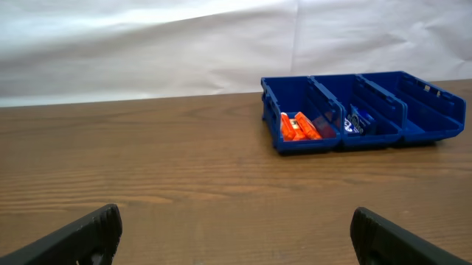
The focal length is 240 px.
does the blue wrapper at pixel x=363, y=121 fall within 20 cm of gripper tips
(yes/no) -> no
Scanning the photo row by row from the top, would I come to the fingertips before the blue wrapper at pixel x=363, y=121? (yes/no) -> no
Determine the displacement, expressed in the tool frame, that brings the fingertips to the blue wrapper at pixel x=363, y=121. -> 20.8 cm right, 9.2 cm down and 32.0 cm forward
